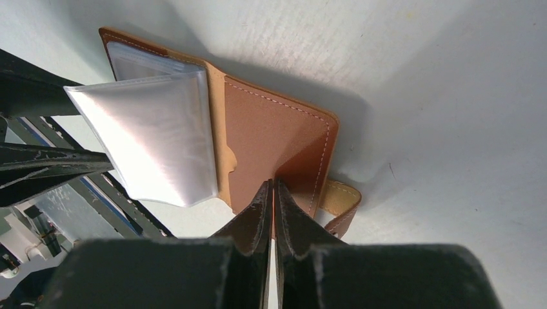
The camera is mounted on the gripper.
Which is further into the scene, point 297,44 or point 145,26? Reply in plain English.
Point 145,26 is the farther one.
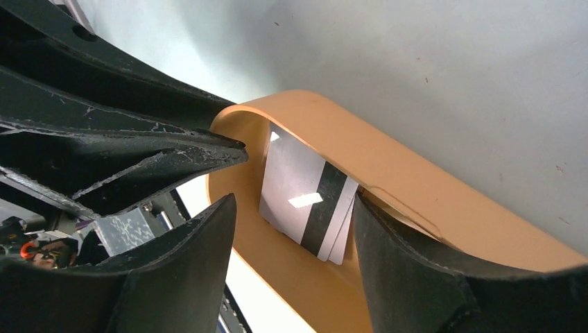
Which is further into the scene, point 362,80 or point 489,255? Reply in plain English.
Point 362,80 is the farther one.
